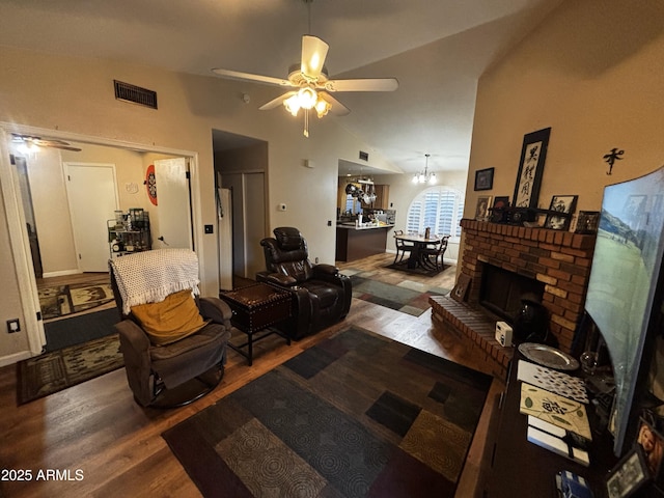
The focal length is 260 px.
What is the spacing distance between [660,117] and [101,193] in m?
7.11

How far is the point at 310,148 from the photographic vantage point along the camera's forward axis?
15.0 feet

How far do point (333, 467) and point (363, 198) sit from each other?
653 centimetres

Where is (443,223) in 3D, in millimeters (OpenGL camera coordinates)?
(3061, 698, -7246)

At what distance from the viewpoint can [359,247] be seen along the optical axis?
22.6 feet

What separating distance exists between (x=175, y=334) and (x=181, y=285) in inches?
17.2

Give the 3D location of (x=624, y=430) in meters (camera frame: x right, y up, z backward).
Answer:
(0.80, -0.50, -0.72)

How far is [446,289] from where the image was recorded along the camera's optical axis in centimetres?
476

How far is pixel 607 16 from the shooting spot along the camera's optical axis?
1.79 metres

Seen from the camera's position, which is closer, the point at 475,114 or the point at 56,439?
the point at 56,439

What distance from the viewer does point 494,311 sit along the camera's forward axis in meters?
2.85

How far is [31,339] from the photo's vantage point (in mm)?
2350

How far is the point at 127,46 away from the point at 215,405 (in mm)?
3036

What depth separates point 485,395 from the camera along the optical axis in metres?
2.07

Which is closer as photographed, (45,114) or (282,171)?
(45,114)

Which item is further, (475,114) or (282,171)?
(282,171)

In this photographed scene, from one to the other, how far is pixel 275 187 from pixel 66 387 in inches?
124

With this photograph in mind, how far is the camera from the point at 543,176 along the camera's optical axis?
2.34 meters

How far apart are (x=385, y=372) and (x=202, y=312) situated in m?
1.68

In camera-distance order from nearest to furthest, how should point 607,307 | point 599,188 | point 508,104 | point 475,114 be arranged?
1. point 607,307
2. point 599,188
3. point 508,104
4. point 475,114

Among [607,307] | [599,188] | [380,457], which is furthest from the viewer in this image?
[599,188]

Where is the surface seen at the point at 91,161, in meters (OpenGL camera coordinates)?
(-4.40, 1.60, -4.83)

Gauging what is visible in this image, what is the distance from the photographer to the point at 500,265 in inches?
106
